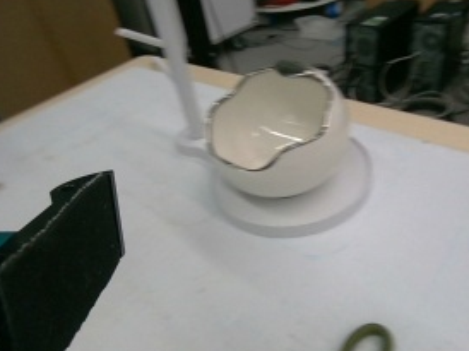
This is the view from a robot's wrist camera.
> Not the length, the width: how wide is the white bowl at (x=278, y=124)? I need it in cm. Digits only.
13.1
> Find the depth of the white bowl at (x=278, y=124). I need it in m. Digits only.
0.382
